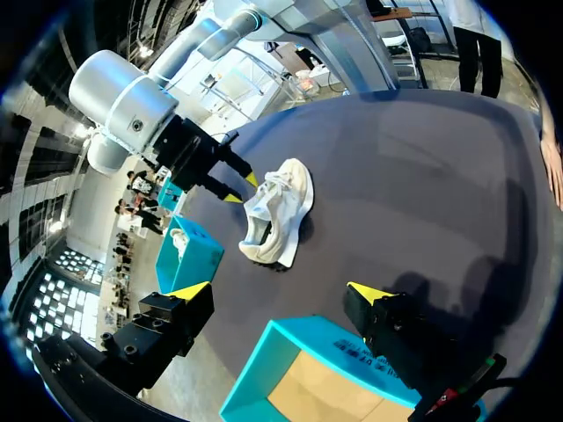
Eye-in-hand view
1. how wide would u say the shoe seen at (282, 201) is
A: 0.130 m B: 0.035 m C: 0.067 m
A
